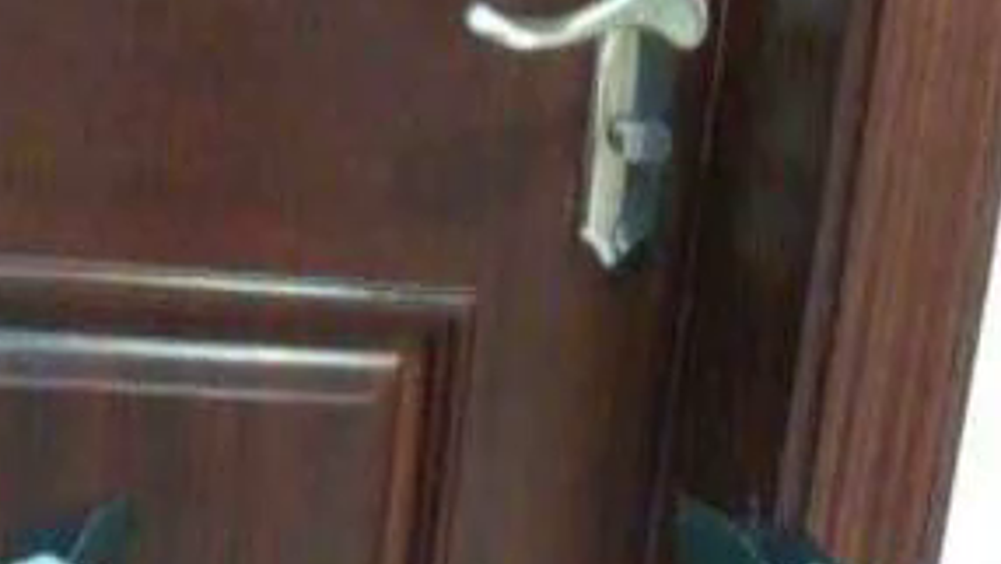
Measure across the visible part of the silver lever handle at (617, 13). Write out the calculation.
Real size ≈ 11.5 cm
Edges: (467, 17), (708, 11)
Size in pixels = √((708 - 467)² + (17 - 11)²) = 241 px
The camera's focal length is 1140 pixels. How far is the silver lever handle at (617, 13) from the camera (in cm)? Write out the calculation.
Distance from the camera = focal length × real size / size in pixels = 1140 × 11.5 / 241 = 54.4 cm
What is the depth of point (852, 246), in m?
0.50
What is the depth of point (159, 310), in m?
0.55
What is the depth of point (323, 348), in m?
0.57
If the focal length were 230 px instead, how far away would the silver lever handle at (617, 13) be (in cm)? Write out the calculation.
Distance from the camera = focal length × real size / size in pixels = 230 × 11.5 / 241 = 11.0 cm
